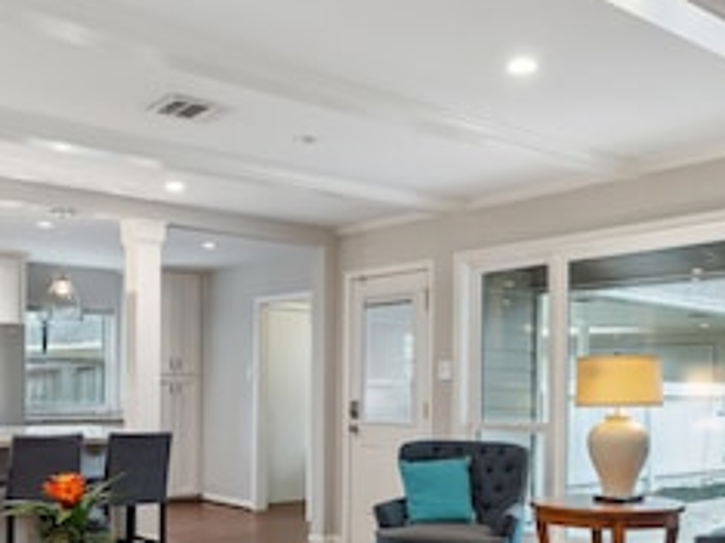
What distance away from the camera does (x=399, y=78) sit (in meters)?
4.11

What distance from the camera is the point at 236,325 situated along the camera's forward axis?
950cm

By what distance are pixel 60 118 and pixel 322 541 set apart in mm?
3807

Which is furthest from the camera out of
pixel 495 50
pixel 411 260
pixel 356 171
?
pixel 411 260

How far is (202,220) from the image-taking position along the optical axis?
6.66 meters

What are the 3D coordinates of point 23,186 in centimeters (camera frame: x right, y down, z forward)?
(-205, -49, 577)

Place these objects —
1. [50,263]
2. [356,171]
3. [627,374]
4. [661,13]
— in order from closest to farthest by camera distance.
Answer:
[661,13] → [627,374] → [356,171] → [50,263]

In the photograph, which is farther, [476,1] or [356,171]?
[356,171]

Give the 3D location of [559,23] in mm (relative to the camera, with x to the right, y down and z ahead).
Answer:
(680, -841, 3518)

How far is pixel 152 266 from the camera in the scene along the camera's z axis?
6.32 metres

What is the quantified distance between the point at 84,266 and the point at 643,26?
268 inches

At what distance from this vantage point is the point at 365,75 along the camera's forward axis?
13.4 ft

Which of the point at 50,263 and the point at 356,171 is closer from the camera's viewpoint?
the point at 356,171

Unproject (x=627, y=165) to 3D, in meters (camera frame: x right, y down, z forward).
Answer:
(1.45, -0.55, 5.44)

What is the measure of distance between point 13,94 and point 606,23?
2472mm

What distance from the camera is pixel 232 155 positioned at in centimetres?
527

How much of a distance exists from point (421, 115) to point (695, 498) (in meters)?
2.59

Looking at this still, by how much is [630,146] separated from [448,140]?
1012 millimetres

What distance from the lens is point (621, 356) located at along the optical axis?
510 cm

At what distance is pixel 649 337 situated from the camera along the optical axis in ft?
18.1

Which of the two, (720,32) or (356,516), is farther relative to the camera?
(356,516)

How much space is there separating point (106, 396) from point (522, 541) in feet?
17.0

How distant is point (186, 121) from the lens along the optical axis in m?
4.62
